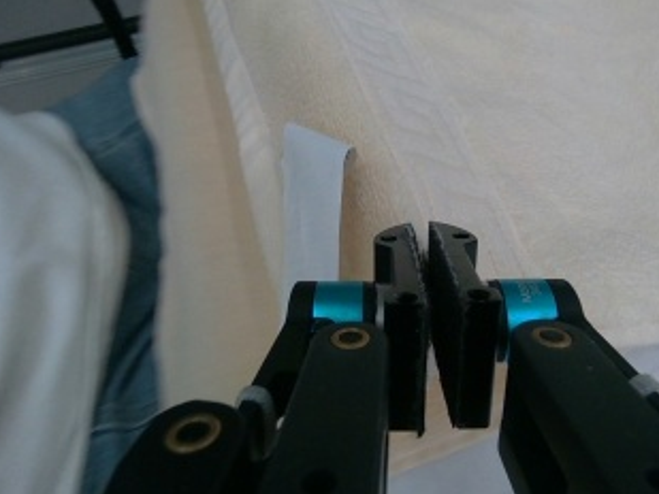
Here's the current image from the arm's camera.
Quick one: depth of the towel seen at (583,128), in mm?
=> 225 mm
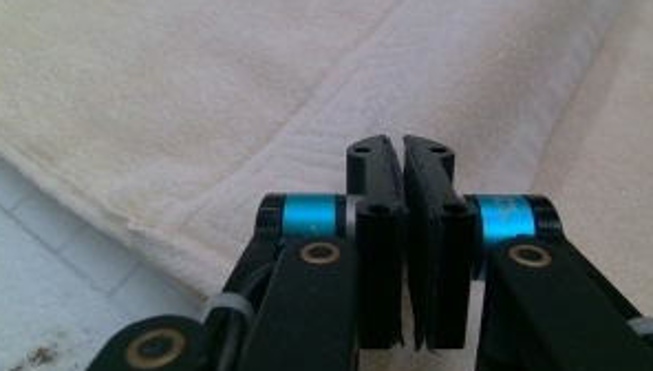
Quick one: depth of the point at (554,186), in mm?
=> 165 mm
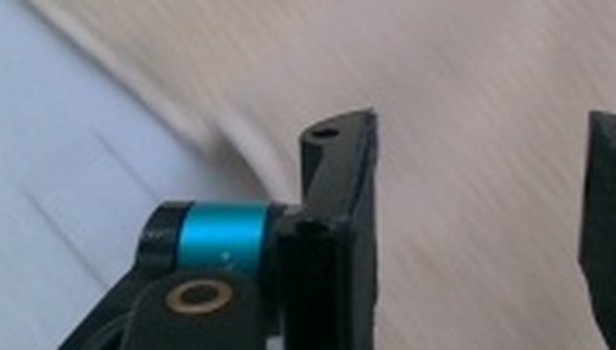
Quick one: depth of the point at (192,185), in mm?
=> 176 mm
